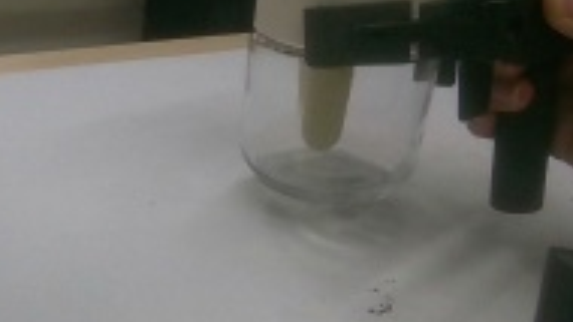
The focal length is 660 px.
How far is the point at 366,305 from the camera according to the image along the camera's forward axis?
0.271 metres

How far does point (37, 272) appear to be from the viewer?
9.47 inches

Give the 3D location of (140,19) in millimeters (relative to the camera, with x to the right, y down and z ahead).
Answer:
(-426, -409, 1906)

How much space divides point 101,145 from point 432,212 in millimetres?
183

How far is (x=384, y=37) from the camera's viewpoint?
26.2cm

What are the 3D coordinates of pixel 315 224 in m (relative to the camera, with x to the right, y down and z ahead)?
(0.013, 0.031, 0.324)

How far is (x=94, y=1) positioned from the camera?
69.58 inches

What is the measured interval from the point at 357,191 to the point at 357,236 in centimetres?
2.5

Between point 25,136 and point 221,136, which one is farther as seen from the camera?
point 221,136

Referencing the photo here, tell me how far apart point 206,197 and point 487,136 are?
0.136m

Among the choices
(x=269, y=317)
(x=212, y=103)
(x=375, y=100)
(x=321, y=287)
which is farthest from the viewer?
(x=212, y=103)

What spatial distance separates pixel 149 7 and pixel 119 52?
4.069 ft

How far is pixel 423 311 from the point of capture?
276mm

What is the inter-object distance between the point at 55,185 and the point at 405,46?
16.9 centimetres

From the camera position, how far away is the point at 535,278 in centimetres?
32.3

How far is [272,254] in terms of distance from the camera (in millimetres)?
291

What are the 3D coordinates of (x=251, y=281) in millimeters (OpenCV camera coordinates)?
(-14, 50, 268)

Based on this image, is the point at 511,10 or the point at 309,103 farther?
the point at 309,103

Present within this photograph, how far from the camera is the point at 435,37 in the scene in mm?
259

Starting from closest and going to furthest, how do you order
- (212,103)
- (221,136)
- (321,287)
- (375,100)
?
(321,287) → (375,100) → (221,136) → (212,103)

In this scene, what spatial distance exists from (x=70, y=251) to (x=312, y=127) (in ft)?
0.388

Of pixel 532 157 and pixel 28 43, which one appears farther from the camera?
pixel 28 43

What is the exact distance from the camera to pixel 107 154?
1.143 feet
